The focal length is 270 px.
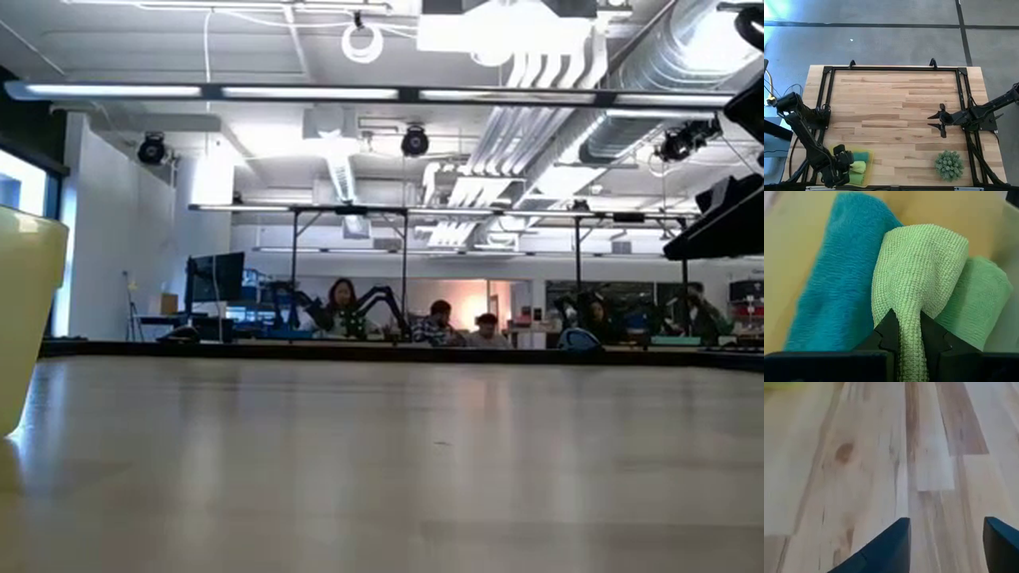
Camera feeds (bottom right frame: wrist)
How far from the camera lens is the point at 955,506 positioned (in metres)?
0.23

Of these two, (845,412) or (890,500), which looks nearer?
(890,500)

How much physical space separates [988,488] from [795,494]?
0.564 feet

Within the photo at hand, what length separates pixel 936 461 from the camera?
0.27 meters

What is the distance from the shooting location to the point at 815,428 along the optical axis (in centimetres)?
31.7

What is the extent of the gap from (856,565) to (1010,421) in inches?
12.03

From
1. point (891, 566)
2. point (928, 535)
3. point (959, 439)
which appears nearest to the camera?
point (891, 566)

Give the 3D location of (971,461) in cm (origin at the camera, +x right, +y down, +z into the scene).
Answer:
(8.1, -1.6, 26.6)

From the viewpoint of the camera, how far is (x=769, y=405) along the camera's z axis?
0.36 metres

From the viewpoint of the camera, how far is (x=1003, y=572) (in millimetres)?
82

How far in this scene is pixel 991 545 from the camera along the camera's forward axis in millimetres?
92

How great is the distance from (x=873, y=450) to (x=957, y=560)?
146 mm

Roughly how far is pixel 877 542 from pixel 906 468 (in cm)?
18.5

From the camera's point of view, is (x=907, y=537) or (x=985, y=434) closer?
(x=907, y=537)

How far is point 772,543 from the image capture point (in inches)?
8.28

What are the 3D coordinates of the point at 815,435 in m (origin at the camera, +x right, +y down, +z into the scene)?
(-0.081, -0.046, 0.308)

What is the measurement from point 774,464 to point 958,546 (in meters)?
0.19

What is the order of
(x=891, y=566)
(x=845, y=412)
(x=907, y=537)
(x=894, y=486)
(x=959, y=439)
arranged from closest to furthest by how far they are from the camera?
1. (x=891, y=566)
2. (x=907, y=537)
3. (x=894, y=486)
4. (x=959, y=439)
5. (x=845, y=412)

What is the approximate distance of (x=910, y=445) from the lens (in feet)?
0.95

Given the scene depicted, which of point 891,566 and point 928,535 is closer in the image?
point 891,566

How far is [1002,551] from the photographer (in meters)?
0.08

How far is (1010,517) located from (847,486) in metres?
0.14

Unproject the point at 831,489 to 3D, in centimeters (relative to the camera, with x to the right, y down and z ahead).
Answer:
(-5.2, 1.1, 24.8)
